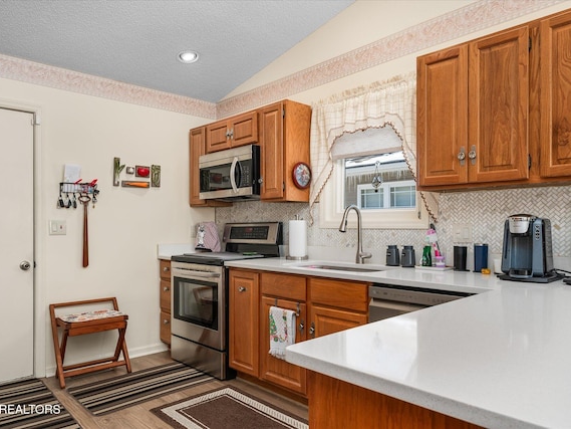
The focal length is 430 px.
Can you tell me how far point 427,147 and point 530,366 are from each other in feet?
5.69

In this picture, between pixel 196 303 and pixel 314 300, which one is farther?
pixel 196 303

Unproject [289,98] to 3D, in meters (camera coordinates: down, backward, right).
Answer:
(-0.99, -3.69, 0.04)

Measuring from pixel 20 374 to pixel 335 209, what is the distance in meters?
2.67

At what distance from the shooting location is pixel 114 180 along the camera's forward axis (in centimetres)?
375

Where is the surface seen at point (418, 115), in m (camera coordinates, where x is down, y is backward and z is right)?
(-0.56, -2.40, 0.75)

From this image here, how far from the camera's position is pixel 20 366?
3.24m

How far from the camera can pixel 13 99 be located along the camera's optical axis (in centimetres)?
327

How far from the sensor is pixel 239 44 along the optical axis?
348 centimetres

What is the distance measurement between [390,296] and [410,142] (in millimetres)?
1076

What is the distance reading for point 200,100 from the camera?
4.35 meters

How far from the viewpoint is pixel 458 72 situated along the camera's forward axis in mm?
2235

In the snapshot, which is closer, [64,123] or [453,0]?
[453,0]

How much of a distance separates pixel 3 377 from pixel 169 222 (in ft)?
5.70

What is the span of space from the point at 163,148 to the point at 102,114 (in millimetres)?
596

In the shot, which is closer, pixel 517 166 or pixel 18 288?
pixel 517 166

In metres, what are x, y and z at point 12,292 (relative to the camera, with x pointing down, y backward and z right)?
(0.58, -3.23, -2.04)

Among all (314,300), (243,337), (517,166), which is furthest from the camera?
(243,337)

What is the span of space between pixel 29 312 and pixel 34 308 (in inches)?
1.7

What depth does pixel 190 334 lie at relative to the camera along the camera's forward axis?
3536 millimetres

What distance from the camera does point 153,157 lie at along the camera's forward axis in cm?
400

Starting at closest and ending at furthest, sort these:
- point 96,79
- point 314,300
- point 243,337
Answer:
point 314,300
point 243,337
point 96,79

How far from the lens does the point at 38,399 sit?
2877 mm
